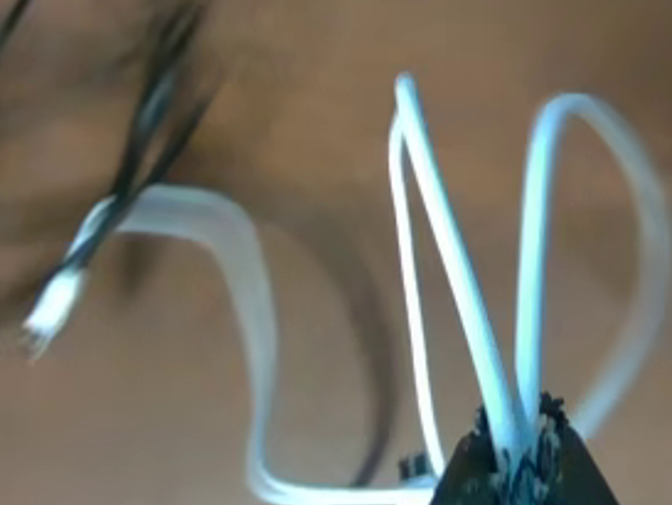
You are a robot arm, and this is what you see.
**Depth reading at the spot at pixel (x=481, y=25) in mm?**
Roughly 389 mm from the viewpoint.

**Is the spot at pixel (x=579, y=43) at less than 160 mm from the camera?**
No

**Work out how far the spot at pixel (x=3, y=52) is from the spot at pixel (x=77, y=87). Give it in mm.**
Close to 49 mm.

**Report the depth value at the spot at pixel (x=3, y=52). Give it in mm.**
The camera is 456 mm from the spot at pixel (x=3, y=52).

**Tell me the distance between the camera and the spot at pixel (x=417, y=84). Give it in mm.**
391 mm.

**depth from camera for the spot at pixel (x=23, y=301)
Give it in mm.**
Roughly 418 mm.

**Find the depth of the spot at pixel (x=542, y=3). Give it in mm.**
About 384 mm.

